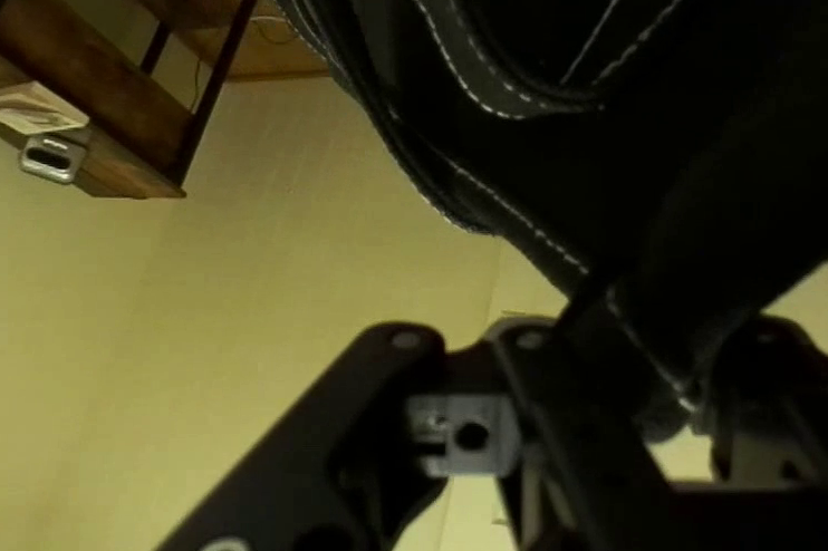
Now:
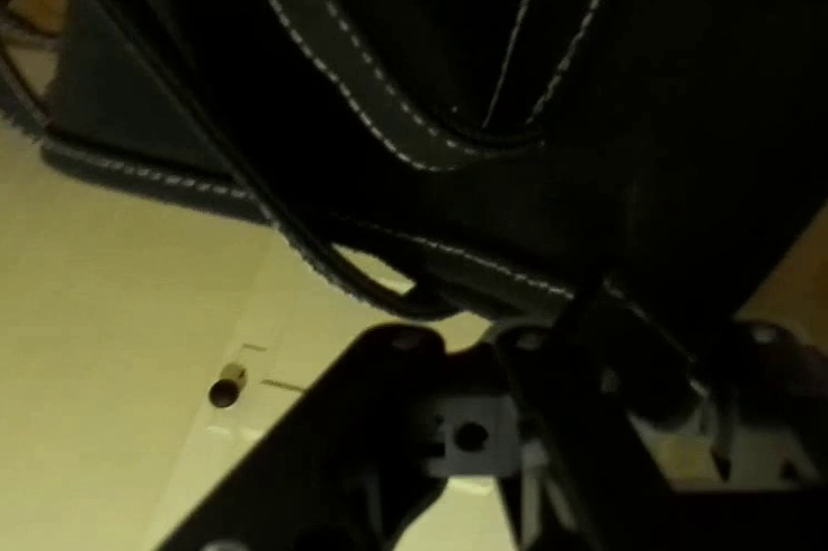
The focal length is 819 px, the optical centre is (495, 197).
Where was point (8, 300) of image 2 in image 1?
[286, 301]
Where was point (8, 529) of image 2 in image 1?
hidden
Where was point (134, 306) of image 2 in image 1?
[394, 291]
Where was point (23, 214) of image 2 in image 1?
[282, 225]
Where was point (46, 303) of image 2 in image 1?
[318, 300]
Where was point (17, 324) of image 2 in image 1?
[298, 320]
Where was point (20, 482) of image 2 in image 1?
hidden
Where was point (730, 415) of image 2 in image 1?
on the gripper
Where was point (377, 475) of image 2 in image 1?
on the gripper
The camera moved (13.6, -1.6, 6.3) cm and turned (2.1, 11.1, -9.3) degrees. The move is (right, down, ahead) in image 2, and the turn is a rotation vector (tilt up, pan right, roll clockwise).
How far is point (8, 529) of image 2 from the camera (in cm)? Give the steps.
Same point in image 1: hidden, so can't triangulate
Depth by eye ≈ 153.1 cm
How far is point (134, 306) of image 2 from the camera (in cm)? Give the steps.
Same point in image 1: (394, 291)
Lens distortion: small
Without the rotation = (394, 291) rotated by (-2.1, -11.1, 9.3) degrees = (209, 295)
Parallax in x = 209 - 134 = 75 px
Pixels from centre = 209 - 495 = -286 px
Depth = (focal length · move right - pixels from centre · move ahead) / parallax = (819 · 13.6 - (-286) · 6.3) / 75 = (11138.4 - (-1801.8)) / 75 = 12940.2 / 75 = 172.5 cm
